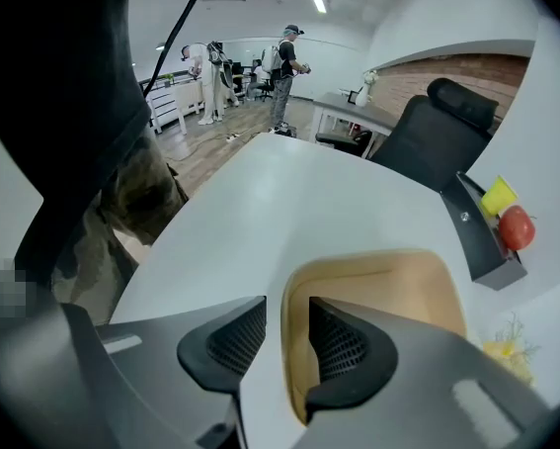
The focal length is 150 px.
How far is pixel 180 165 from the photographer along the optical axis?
53.23 inches

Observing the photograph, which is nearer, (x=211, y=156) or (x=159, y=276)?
(x=159, y=276)

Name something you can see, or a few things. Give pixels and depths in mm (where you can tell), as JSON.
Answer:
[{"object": "tan container", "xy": [393, 293]}, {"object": "white table", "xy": [294, 193], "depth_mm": 201}]

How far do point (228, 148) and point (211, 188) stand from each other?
1688 millimetres

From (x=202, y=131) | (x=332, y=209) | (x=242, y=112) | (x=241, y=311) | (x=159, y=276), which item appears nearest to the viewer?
(x=241, y=311)

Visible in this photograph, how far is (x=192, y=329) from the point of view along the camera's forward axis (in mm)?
55

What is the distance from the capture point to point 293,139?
296 mm

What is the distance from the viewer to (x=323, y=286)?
12.5 cm

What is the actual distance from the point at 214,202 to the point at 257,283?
0.114 meters

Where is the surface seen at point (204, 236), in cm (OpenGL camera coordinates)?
(-8.2, -1.3, -15.4)

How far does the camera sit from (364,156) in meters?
1.725

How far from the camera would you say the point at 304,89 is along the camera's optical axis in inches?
126.16

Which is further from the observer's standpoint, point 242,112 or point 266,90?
point 266,90

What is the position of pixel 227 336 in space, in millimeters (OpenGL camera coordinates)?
(-28, -59, -65)

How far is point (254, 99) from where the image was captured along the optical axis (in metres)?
3.209

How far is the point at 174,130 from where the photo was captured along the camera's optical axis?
6.220 feet

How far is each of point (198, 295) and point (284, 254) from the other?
0.303 ft

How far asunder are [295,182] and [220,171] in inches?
4.60
